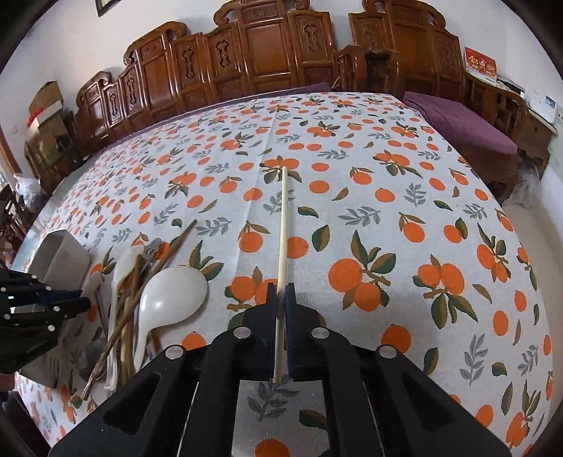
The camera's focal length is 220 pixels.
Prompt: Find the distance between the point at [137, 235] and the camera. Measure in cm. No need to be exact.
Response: 22 centimeters

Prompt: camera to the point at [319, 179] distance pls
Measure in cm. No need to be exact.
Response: 22 centimeters

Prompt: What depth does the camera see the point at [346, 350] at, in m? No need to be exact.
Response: 0.07 meters

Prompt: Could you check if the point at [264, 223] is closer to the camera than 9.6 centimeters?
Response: Nope

